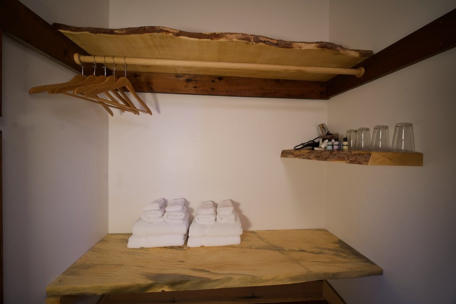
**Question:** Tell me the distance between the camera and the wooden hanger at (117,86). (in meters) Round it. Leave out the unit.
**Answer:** 0.88

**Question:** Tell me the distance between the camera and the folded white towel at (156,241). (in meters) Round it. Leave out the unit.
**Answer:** 1.08

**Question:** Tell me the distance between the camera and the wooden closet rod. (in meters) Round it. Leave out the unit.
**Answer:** 0.92

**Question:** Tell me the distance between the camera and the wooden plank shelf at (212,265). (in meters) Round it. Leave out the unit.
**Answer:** 0.96

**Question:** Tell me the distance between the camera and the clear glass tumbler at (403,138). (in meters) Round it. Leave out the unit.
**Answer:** 0.81

